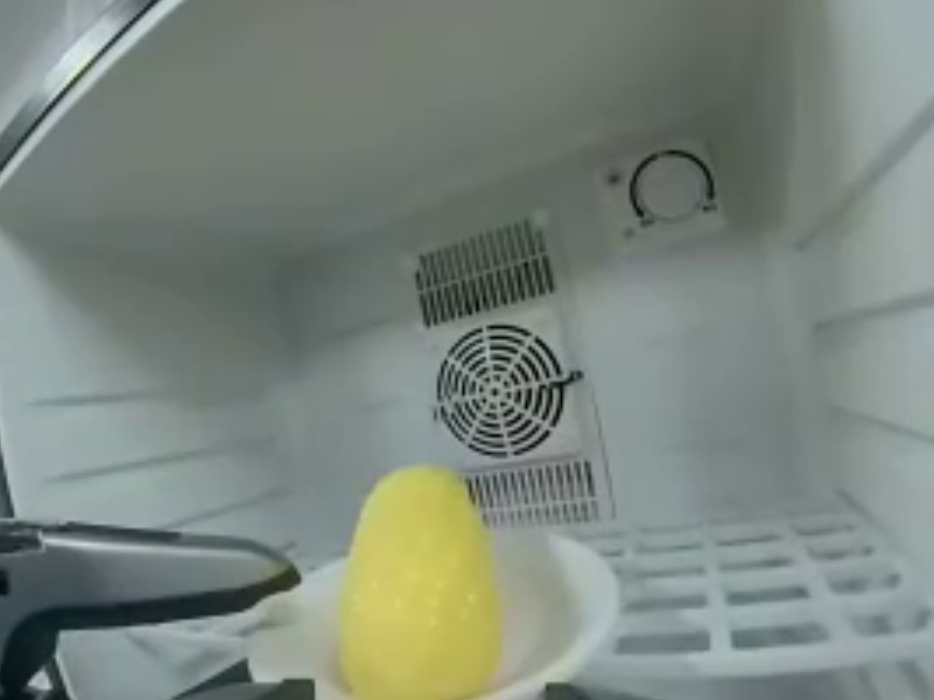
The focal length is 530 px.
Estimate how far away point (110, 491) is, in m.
0.271
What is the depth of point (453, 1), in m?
0.164
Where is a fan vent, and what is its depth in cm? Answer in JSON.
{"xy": [501, 386], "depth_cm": 32.2}
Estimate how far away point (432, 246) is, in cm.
33.6
